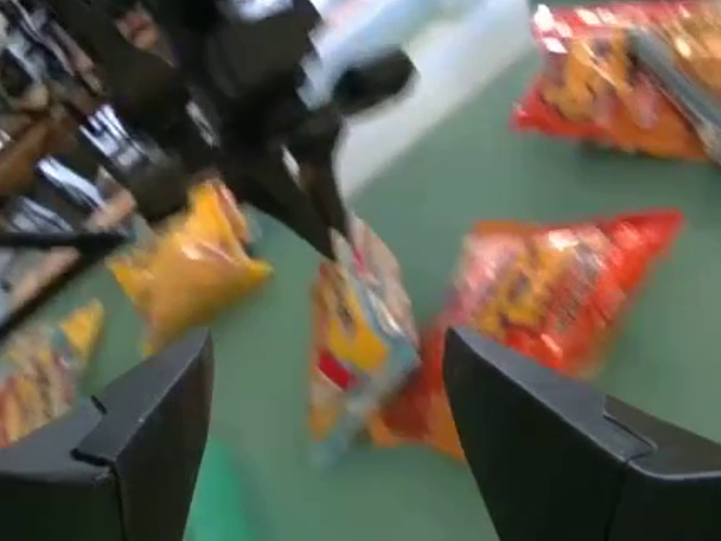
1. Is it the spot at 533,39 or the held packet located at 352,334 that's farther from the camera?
the spot at 533,39
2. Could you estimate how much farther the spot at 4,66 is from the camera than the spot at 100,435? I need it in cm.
162.6 cm
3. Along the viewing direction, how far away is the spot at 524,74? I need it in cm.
47.3 cm
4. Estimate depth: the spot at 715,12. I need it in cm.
33.8 cm
